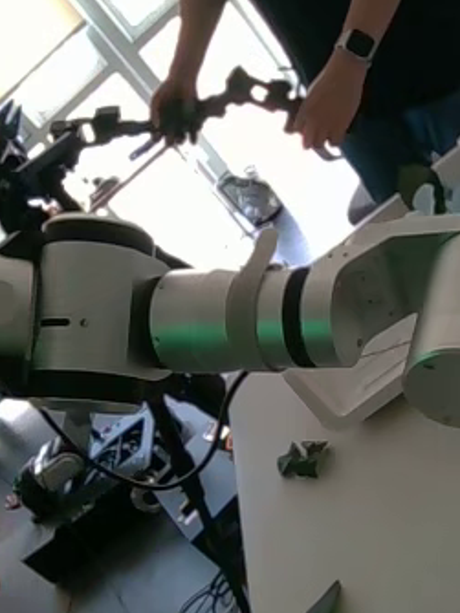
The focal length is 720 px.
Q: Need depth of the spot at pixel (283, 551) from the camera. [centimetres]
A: Approximately 76.7 centimetres.
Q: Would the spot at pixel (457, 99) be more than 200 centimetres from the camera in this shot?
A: no
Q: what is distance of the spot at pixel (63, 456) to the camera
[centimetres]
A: It's 273.3 centimetres away.
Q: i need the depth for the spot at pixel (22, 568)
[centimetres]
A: Around 295.6 centimetres.
